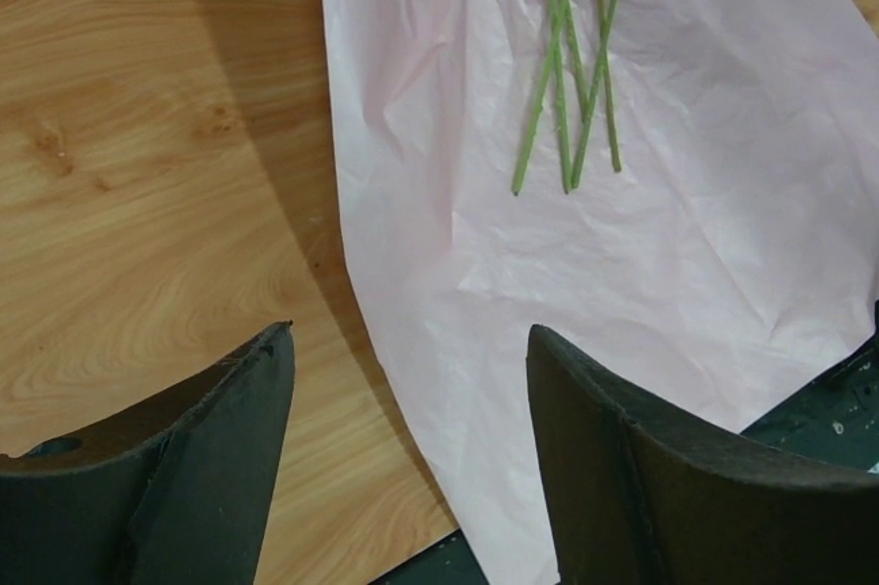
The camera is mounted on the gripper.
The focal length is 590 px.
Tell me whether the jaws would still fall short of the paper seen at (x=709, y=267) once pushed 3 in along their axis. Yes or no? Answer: Yes
